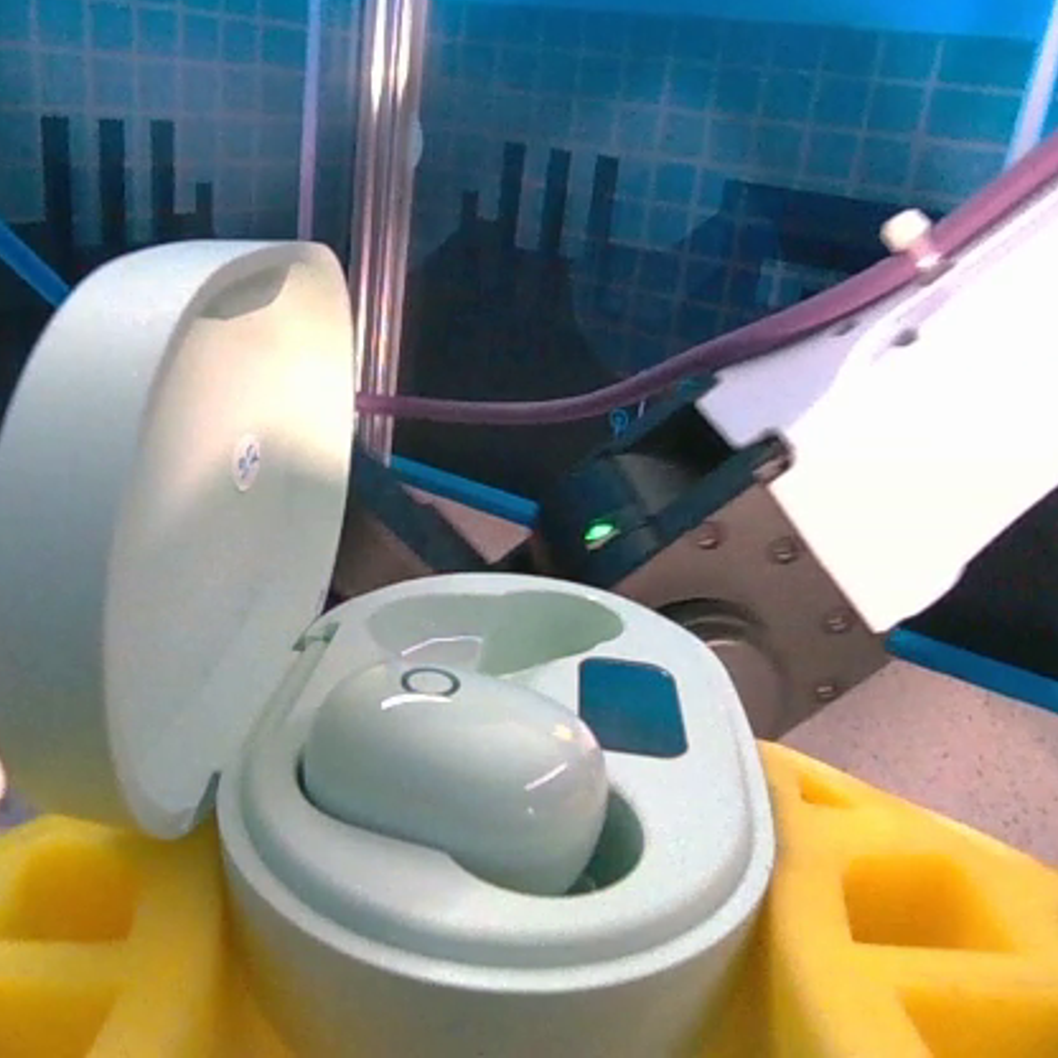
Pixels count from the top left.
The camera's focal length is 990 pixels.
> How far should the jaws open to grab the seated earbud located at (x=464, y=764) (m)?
Approximately 0.012 meters.
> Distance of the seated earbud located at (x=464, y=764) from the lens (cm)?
Depth: 6.2 centimeters.
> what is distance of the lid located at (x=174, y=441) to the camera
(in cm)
Approximately 7.2 centimeters.
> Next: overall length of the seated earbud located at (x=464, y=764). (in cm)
Roughly 2.0 centimeters at its longest.
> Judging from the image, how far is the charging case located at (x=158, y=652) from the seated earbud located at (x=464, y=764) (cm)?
Best guess: 2.3 centimeters.
